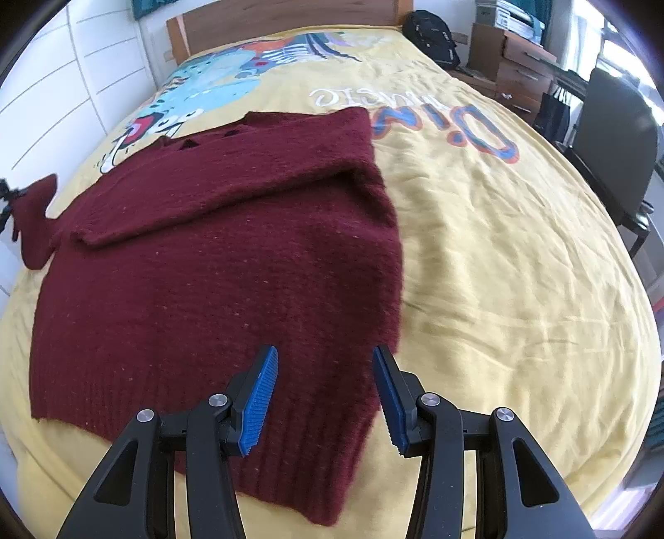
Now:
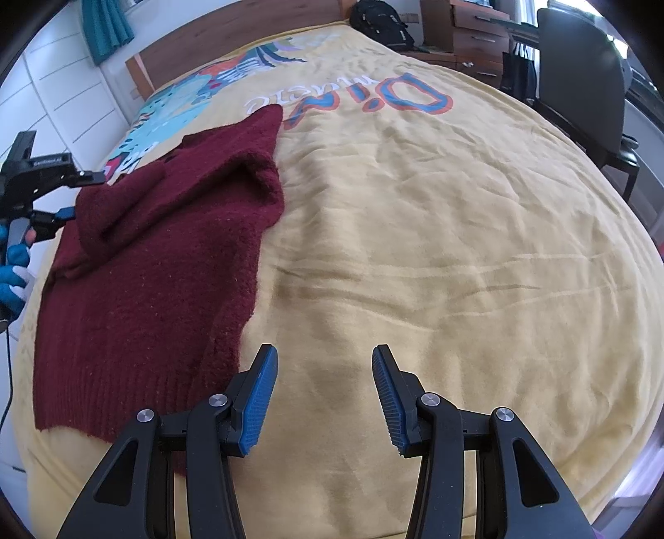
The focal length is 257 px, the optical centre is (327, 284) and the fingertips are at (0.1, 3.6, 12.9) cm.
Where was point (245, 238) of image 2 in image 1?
[391, 268]
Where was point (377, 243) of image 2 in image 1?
[483, 290]
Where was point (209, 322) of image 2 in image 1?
[336, 349]
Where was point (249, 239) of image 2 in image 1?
[395, 269]
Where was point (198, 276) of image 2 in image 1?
[312, 292]
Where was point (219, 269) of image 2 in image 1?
[345, 290]
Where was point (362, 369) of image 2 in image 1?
[474, 399]
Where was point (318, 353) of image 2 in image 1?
[441, 385]
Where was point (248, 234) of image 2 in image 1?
[394, 264]
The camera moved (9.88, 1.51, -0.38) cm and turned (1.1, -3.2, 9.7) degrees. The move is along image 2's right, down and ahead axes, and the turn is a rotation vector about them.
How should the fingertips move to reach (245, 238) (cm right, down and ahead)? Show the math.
Same point in image 1: (391, 268)
Lens distortion: small
With the camera's turn undone = (391, 268) rotated by (-1.1, 3.2, -9.7) degrees = (403, 261)
Parallax in x = 403 − 245 = 158 px
Pixels from centre = 403 − 327 = 76 px
Depth = (focal length × move right − pixels from centre × move ahead) ÷ parallax = (257 × 9.88 − 76 × (-0.38)) ÷ 158 = (2539.16 − (-28.88)) ÷ 158 = 2568.04 ÷ 158 = 16.3 cm
Right of the camera ≈ -5.4 cm
Down from the camera ≈ -3.0 cm
From the fingertips = (right, down, depth) − fingertips = (-5.4, -3.0, 16.3) − (0.1, 3.6, 12.9) = (-5.5, -6.6, 3.4) cm
If I closed now, would that point be between the fingertips? no
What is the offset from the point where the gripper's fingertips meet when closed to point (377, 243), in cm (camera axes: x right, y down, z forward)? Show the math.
Same point in image 1: (483, 290)
Lens distortion: too large to triangulate
Depth by eye ≈ 17.5 cm
Right of the camera = (x − centre x) × depth ÷ focal length = (377 − 327) × 17.5 ÷ 257 = 3.4 cm
Down from the camera = (y − centre y) × depth ÷ focal length = (243 − 284) × 17.5 ÷ 257 = -2.8 cm
From the fingertips = (right, down, depth) − fingertips = (3.4, -2.8, 17.5) − (0.1, 3.6, 12.9) = (3.3, -6.4, 4.6) cm
If I closed now, would that point be between the fingertips? no
